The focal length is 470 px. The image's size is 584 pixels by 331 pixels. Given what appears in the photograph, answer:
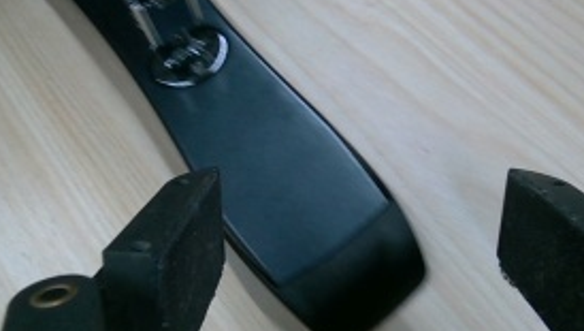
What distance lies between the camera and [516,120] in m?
0.16

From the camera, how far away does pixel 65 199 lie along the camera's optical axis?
0.537 ft

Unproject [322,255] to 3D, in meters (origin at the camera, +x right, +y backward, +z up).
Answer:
(0.009, -0.136, -0.026)

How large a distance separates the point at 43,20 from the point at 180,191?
0.473 feet

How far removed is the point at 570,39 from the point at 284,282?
14.6cm

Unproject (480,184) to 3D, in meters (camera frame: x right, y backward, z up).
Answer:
(0.066, -0.156, -0.007)

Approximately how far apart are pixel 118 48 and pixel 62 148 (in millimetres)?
41

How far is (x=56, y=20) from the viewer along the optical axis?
0.627ft

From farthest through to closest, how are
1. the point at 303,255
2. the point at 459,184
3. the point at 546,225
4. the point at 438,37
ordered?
1. the point at 438,37
2. the point at 459,184
3. the point at 303,255
4. the point at 546,225

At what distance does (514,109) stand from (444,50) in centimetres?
3.5

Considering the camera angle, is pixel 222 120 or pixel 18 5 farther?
pixel 18 5

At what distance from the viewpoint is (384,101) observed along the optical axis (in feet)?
0.56

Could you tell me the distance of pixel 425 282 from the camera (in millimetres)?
146

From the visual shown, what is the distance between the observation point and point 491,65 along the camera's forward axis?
173 mm

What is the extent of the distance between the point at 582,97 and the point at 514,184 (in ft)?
0.39

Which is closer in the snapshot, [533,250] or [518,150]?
[533,250]

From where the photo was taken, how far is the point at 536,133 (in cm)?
16.2

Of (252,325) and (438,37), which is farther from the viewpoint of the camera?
(438,37)

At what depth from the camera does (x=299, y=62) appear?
7.01 inches

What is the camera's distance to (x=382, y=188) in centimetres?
14.3

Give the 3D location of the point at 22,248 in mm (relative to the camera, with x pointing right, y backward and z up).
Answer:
(-89, -159, -28)

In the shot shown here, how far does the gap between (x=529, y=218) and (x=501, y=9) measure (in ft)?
0.45

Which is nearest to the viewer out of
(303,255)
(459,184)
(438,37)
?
(303,255)
